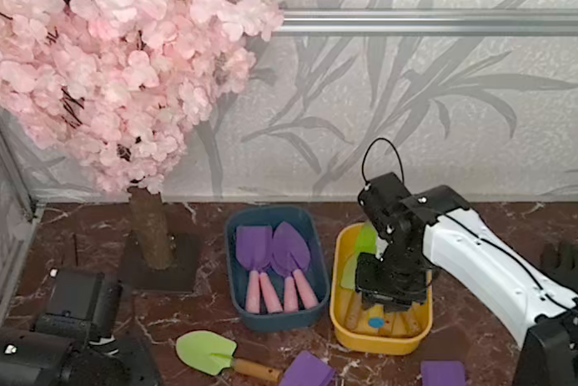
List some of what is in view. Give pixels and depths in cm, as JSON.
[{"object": "purple pointed shovel pink handle", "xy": [290, 250], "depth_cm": 113.5}, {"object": "purple shovel pink handle", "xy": [252, 245], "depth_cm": 113.2}, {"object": "purple square shovel", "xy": [273, 303], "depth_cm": 104.1}, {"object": "purple pointed shovel", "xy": [285, 245], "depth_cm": 113.5}, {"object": "pink artificial blossom tree", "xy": [108, 25], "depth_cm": 64.9}, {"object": "dark teal storage box", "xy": [307, 220], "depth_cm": 111.6}]
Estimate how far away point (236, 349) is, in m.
1.013
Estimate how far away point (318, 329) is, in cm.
104.1
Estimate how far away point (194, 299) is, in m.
1.084
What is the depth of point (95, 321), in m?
0.582
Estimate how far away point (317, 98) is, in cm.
110.2
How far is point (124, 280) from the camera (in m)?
1.116
